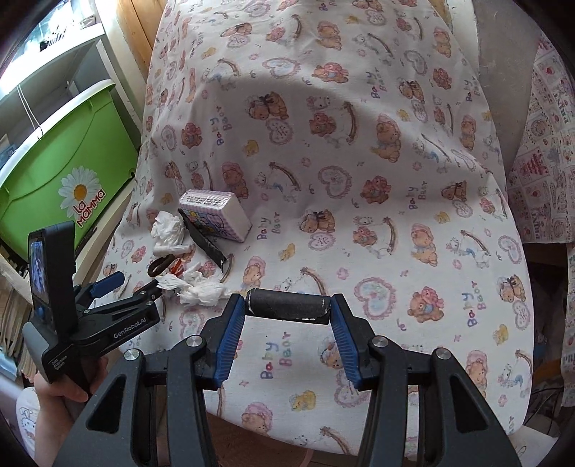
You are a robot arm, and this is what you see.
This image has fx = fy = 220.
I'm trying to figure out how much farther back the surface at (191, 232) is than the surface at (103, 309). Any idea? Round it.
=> 11 centimetres
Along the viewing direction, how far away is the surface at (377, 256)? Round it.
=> 18 centimetres
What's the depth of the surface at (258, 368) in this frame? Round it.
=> 15 centimetres
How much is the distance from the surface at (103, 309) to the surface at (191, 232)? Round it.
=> 14 centimetres
